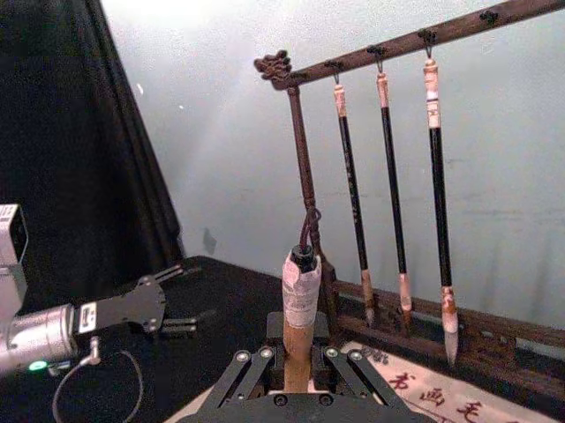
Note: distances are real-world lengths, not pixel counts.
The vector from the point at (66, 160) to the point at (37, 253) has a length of 23.5 cm.
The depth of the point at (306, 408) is 9.3 cm.
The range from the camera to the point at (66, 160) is 85.5 cm.
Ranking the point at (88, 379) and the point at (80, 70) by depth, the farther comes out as the point at (80, 70).
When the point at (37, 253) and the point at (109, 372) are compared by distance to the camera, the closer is the point at (109, 372).
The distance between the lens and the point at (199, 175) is 80.6 cm.
